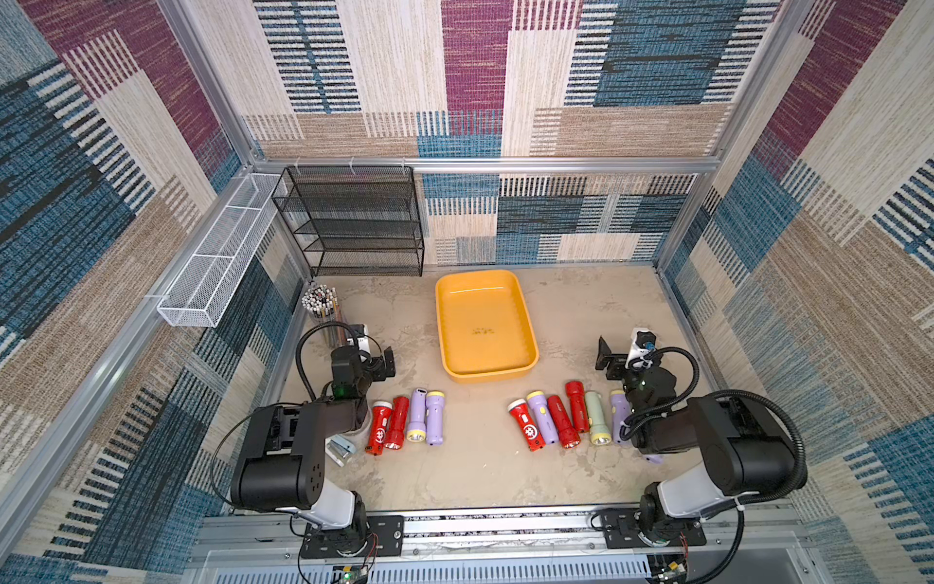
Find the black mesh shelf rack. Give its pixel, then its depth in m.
(349, 221), 1.117 m
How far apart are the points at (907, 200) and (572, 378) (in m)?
0.67
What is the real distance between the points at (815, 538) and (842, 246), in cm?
57.6
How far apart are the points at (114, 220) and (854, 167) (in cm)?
122.5
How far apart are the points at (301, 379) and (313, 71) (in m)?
0.65
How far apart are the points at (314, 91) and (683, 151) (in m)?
0.92
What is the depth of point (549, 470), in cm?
83.2
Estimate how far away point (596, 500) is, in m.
0.79
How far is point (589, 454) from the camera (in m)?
0.85
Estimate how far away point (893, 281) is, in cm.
57.3
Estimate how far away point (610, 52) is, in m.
0.78
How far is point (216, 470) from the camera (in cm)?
82.1
